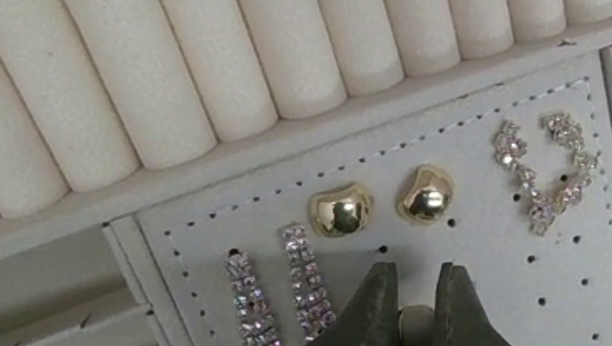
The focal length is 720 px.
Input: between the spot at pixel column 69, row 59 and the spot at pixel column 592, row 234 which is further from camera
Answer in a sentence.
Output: Between the spot at pixel column 69, row 59 and the spot at pixel column 592, row 234, the one lying at greater depth is the spot at pixel column 592, row 234.
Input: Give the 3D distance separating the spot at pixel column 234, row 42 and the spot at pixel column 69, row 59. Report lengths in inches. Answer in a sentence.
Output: The distance of the spot at pixel column 234, row 42 from the spot at pixel column 69, row 59 is about 1.1 inches.
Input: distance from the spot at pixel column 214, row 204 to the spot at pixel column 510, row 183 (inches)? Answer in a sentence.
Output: The 3D distance between the spot at pixel column 214, row 204 and the spot at pixel column 510, row 183 comes to 2.5 inches.
